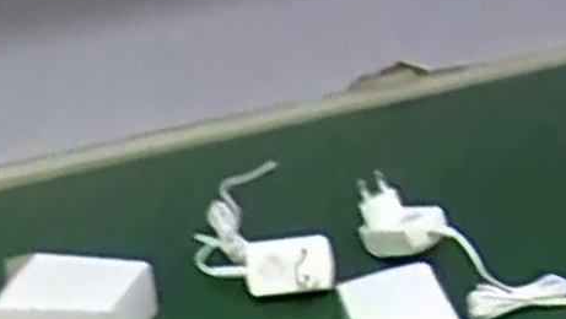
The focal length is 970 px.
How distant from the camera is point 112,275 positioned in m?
0.696

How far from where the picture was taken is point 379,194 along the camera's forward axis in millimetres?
745

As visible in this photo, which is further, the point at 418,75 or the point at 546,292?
the point at 418,75

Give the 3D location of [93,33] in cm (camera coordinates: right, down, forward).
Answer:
(-18.9, -12.6, 98.6)

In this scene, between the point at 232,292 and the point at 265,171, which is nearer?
the point at 232,292

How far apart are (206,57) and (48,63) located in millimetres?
181

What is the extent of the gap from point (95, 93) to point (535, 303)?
1.844 feet

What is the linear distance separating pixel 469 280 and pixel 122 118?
0.511 m

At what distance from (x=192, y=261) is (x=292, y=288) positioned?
3.31 inches

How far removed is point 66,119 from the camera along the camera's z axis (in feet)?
3.486

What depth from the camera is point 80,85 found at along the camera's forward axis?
1.041 metres

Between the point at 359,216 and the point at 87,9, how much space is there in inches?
15.27

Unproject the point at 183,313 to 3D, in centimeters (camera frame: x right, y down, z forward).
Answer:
(-7.1, 11.1, 70.0)

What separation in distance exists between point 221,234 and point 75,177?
0.155 meters

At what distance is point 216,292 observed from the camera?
717mm

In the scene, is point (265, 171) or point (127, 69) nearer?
point (265, 171)

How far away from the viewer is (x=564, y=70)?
1.035 m

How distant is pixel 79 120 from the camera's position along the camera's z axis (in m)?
1.062

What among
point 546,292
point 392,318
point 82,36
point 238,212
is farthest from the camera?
point 82,36

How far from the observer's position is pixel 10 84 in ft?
3.462

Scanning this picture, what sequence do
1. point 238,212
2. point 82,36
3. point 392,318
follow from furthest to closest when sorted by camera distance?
1. point 82,36
2. point 238,212
3. point 392,318

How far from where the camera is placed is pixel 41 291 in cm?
69.8

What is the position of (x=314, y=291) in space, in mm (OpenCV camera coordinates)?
(23, 95, 696)
